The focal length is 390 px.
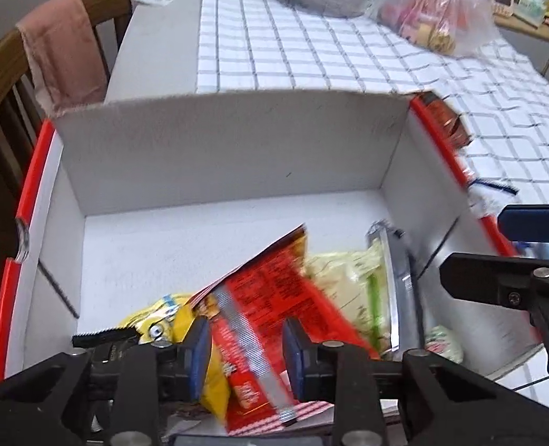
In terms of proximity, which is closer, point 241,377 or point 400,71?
point 241,377

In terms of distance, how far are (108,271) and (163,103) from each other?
135 millimetres

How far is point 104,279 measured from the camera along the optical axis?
0.925 feet

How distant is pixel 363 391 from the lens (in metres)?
0.077

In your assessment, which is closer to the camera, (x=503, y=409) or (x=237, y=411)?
(x=503, y=409)

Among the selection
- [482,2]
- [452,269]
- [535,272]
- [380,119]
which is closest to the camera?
[535,272]

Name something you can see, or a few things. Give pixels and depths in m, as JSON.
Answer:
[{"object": "red snack bag", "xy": [272, 285], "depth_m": 0.229}, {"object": "pale cream packet", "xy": [346, 280], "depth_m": 0.247}, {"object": "silver foil pack", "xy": [399, 296], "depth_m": 0.258}, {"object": "yellow snack bag", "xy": [161, 328], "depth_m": 0.248}]

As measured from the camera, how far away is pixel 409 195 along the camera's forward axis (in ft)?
1.029

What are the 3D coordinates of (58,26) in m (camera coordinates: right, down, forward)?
(-0.384, -0.362, 0.572)

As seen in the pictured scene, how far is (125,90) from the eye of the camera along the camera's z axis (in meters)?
0.445

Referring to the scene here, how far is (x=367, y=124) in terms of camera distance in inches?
11.98

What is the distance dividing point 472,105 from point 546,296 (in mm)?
468

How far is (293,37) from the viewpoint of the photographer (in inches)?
22.51

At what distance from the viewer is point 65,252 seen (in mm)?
251

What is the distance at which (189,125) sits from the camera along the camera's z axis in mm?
274

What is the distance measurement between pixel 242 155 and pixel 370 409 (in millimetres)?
256

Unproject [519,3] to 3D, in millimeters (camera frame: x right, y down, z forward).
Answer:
(675, -592, 791)

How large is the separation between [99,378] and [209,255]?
0.223m
